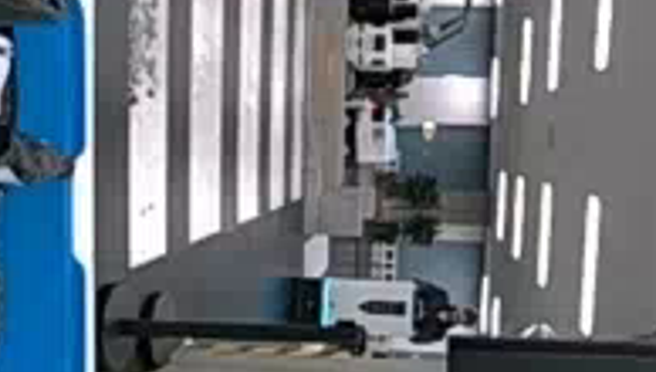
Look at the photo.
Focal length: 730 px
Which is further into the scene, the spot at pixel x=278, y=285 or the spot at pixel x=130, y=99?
The spot at pixel x=278, y=285, it's more distant.
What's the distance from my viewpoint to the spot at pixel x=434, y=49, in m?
That's 10.84 m.
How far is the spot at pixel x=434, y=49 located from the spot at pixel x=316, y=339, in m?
Looks like 8.81 m.
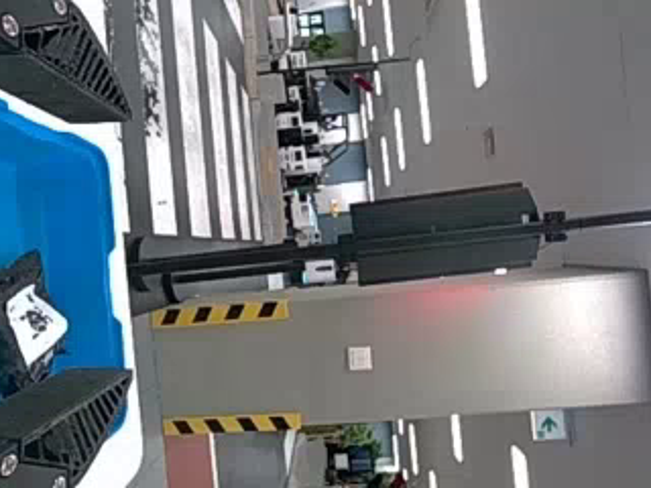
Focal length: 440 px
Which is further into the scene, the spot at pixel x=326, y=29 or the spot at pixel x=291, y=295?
The spot at pixel x=326, y=29, it's more distant.
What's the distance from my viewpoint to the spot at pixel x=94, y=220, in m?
That's 0.49 m.
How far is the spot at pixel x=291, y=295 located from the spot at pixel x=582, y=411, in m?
Looks like 2.18 m.
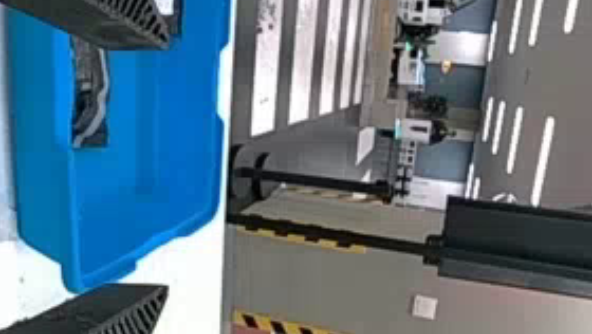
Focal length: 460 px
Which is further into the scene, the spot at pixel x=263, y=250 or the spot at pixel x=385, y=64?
The spot at pixel x=385, y=64, it's more distant.
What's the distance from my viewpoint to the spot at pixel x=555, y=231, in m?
That's 1.66 m.
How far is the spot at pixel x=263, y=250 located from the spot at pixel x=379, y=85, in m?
Looks like 5.26 m.
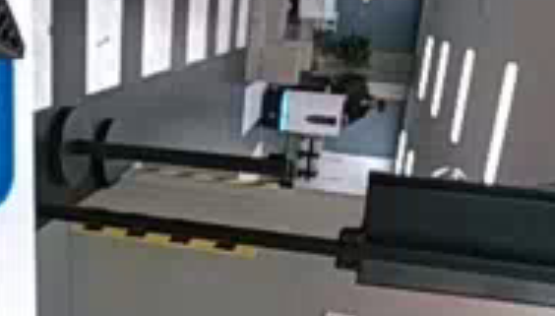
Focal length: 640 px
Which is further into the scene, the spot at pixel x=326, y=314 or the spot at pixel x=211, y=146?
The spot at pixel x=211, y=146, it's more distant.
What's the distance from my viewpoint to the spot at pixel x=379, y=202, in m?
That's 1.80 m.
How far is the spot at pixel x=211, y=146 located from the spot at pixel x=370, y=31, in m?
Looks like 7.65 m.
